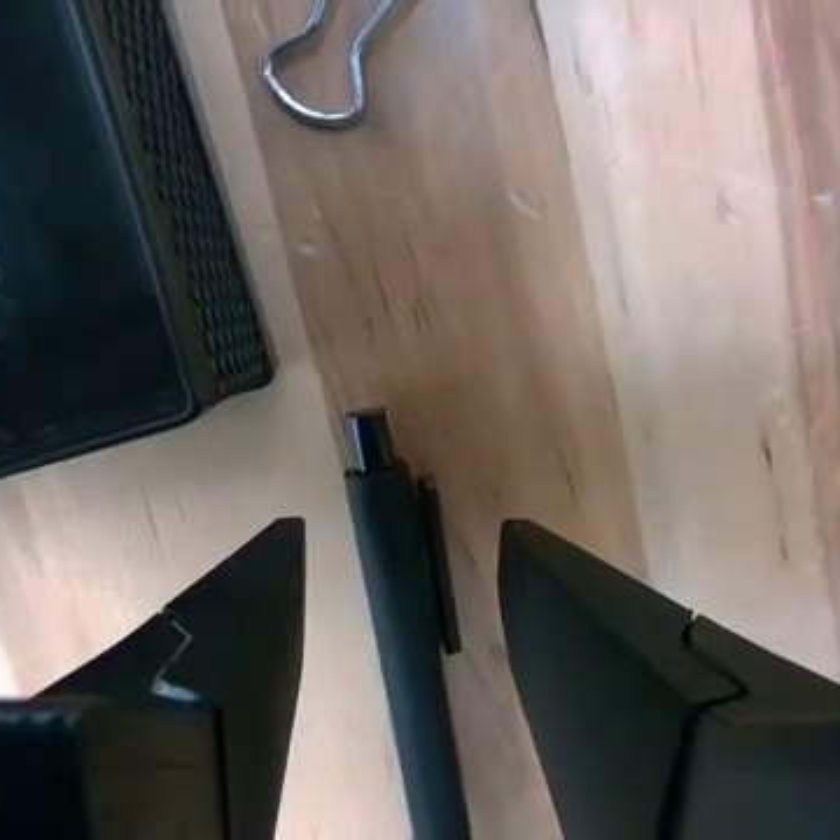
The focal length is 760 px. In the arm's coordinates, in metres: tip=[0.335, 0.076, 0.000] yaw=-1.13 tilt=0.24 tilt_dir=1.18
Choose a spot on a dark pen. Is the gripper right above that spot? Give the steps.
Dark pen: pixel (393, 500)
Spot straight below the gripper: (422, 543)
Gap right in the image ≈ -0.005 m
Gap up in the image ≈ 0.007 m
Image right, in the arm's axes = (cos(yaw), sin(yaw)) = (cos(-1.13), sin(-1.13)) = (0.427, -0.904)
Image up, in the arm's axes = (-sin(yaw), cos(yaw)) = (0.904, 0.427)
Move = gap right * image right + gap up * image up = -0.005 * (0.427, -0.904) + 0.007 * (0.904, 0.427) = (0.004, 0.008) m
New position = tip + move = (0.335, 0.076) + (0.004, 0.008) = (0.339, 0.084) m
Distance to move = sqrt(0.004^2 + 0.008^2) = 0.009 m
Lined up (within 0.02 m)? 0.009 < 0.02, so yes
